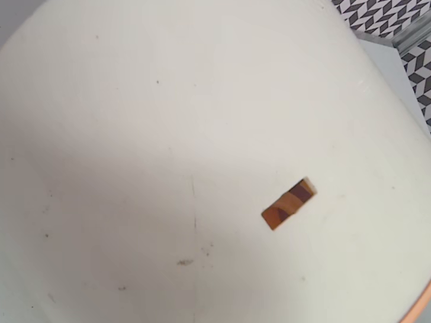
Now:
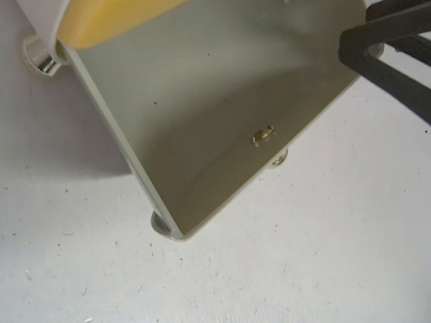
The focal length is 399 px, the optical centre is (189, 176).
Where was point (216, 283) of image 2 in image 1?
out of view
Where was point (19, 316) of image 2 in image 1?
out of view
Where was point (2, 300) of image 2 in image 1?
out of view
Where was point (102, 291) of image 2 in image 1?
out of view
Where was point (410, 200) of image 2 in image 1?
out of view
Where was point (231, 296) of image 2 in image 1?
out of view
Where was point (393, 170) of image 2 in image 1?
out of view
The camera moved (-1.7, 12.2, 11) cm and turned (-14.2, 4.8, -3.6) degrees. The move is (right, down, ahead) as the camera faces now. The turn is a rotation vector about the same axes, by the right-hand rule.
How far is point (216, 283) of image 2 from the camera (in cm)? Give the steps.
In image 1: out of view, so can't triangulate
Estimated depth: about 29.1 cm
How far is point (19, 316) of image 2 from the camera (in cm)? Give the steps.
In image 1: out of view, so can't triangulate
Estimated depth: about 21.0 cm
